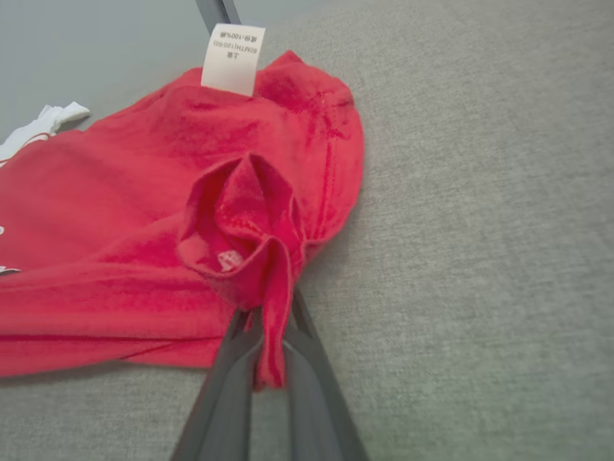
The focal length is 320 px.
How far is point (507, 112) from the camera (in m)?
0.128
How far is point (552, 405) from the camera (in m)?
0.075
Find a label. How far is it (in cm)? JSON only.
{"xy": [232, 54], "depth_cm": 15.1}
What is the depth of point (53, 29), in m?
0.609
